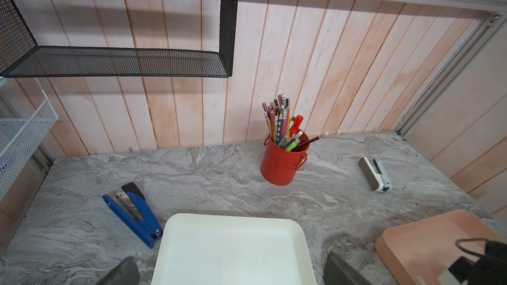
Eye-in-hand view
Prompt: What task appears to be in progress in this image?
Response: Possibly sorting or organizing stationery

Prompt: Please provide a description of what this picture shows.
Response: The picture shows a blue stapler, a red container filled with pencils and pens, a smaller light-colored stapler, a white tray and a pinkish tray, with a black mesh shelf above.

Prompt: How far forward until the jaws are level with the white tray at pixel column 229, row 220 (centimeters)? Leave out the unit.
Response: 22.6

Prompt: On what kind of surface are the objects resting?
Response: The objects rest on a gray, marble-patterned surface.

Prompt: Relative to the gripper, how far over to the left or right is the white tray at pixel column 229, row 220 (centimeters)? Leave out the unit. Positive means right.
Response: -0.4

